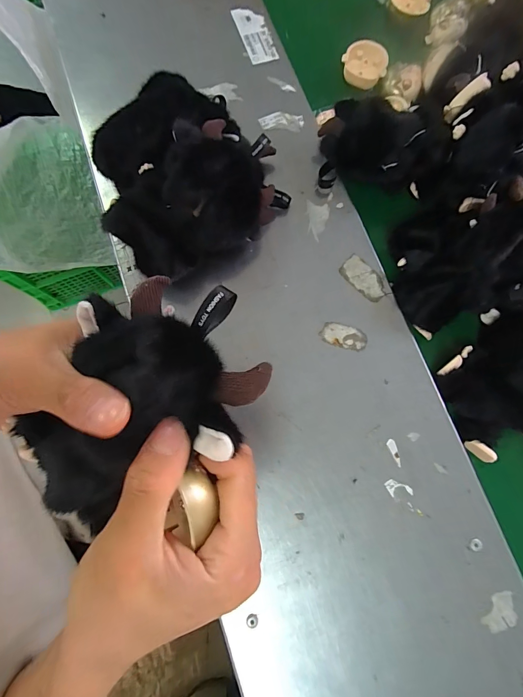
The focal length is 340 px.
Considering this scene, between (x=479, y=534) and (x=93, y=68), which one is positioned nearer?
(x=479, y=534)

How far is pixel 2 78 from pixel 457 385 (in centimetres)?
68.9

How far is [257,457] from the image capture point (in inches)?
11.47

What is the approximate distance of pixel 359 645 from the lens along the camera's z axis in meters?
0.265

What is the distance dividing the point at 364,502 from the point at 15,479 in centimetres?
33.9

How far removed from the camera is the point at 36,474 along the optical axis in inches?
14.15

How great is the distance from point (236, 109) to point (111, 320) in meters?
0.316

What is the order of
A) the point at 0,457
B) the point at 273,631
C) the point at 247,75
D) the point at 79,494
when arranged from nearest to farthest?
the point at 79,494 < the point at 273,631 < the point at 0,457 < the point at 247,75

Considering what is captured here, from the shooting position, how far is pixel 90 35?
39.0 centimetres

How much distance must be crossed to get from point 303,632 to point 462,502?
166mm

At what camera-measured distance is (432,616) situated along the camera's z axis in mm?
272

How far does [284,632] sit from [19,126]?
743 millimetres

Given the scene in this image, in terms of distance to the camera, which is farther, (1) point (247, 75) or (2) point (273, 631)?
(1) point (247, 75)

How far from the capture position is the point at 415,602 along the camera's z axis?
0.273 m

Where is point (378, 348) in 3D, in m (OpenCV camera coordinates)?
(0.108, 0.000, 0.315)

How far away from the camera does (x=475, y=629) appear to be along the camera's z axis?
270 millimetres

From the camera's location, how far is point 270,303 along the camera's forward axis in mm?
321

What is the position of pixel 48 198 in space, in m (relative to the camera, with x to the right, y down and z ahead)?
(-0.357, -0.251, 0.573)

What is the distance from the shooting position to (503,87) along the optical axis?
0.302 meters

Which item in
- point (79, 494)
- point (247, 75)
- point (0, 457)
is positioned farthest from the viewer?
point (247, 75)

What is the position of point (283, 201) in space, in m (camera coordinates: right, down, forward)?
(0.021, -0.143, 0.334)

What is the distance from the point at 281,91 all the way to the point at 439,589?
498mm

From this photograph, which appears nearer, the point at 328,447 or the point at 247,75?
the point at 328,447
